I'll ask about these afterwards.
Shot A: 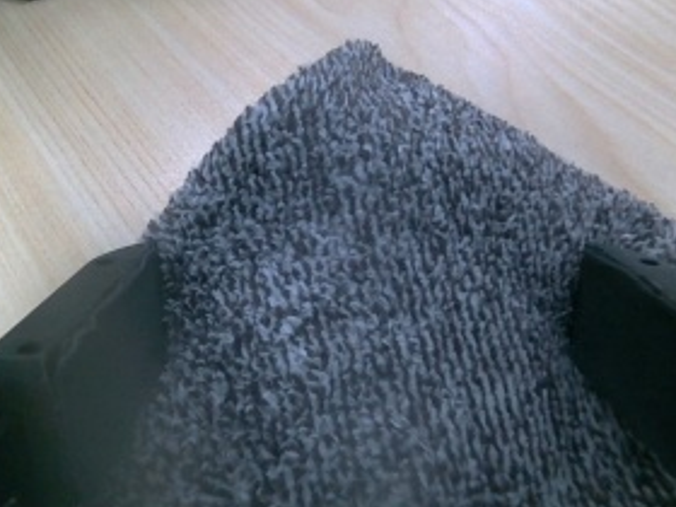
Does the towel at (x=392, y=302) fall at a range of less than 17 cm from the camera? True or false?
true
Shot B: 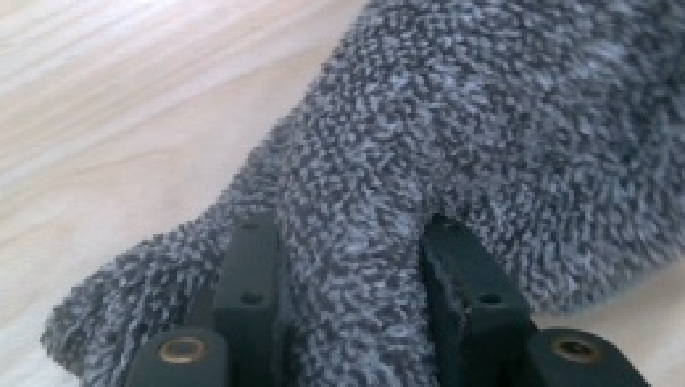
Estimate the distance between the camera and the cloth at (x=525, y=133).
about 10.1 cm
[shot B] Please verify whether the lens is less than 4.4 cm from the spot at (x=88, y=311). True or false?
false
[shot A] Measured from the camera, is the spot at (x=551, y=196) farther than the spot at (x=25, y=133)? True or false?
false
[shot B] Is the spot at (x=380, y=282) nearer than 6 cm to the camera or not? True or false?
false
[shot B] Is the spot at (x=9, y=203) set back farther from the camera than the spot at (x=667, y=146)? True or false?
true
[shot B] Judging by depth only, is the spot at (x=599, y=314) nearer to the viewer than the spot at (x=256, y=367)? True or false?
false
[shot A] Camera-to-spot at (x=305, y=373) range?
about 7.8 cm
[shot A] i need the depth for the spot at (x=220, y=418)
about 7.6 cm
